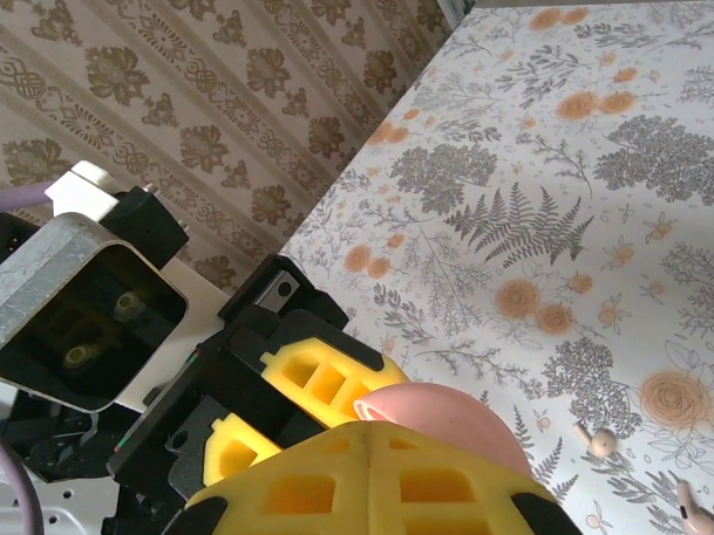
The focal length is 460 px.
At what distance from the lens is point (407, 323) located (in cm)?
48.9

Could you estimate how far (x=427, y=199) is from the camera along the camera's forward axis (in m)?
0.564

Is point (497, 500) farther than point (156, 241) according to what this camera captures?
No

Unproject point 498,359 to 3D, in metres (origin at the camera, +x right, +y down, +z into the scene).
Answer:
(0.128, 0.084, 0.412)

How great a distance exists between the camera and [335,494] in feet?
0.212

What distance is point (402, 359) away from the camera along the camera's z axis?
0.471 m

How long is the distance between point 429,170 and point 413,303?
0.624 ft

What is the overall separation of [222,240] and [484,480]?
0.687m

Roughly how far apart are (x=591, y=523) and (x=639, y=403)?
93mm

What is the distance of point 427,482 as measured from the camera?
0.235 feet

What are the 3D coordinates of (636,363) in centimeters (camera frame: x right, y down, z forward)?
(21.6, 7.4, 34.8)

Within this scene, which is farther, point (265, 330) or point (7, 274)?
point (265, 330)

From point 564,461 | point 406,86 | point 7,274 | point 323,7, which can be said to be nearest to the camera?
point 7,274

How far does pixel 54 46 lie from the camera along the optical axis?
50.7 centimetres

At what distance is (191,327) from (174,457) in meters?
0.044

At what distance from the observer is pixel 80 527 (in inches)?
13.95

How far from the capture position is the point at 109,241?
0.113 metres

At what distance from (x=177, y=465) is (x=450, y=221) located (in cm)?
43.6

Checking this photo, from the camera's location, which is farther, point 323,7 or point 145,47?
point 323,7

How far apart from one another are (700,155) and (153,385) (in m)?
0.467

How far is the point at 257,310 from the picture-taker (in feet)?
0.536

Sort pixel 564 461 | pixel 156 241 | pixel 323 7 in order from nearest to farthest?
pixel 156 241
pixel 564 461
pixel 323 7

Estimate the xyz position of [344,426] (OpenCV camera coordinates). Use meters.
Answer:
(-0.002, 0.030, 0.086)
